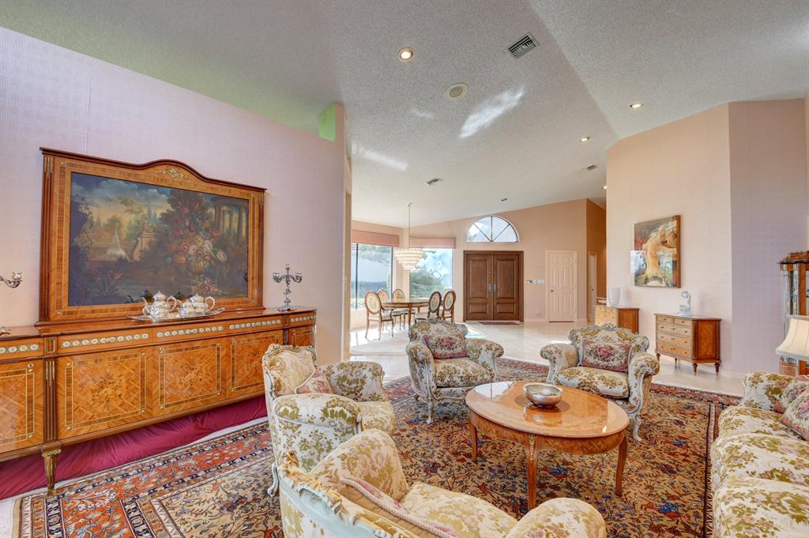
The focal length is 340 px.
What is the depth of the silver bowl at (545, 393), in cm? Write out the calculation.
Endpoints: (523, 391), (561, 397)
True size ≈ 27.3 cm
Size in the image = √((561 - 523)² + (397 - 391)²) = 38 px
Distance from the camera = focal length · true size / size in the image = 340 · 27.3 / 38 = 244.3 cm
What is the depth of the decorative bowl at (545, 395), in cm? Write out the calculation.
Endpoints: (523, 391), (561, 397)
True size ≈ 27.2 cm
Size in the image = √((561 - 523)² + (397 - 391)²) = 38 px
Distance from the camera = focal length · true size / size in the image = 340 · 27.2 / 38 = 243.4 cm
